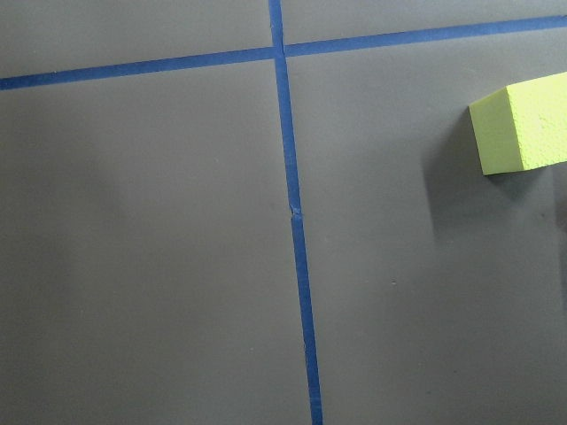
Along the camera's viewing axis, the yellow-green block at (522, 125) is 28 cm out.
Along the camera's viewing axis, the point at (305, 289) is 35 cm out.
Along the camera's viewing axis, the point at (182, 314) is 35 cm out.
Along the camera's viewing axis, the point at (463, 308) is 35 cm out.
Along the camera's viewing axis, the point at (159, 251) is 35 cm out.
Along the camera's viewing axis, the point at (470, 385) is 35 cm out.
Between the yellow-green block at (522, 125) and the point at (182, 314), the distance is 30 cm.
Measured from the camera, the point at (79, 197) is 35 cm away.
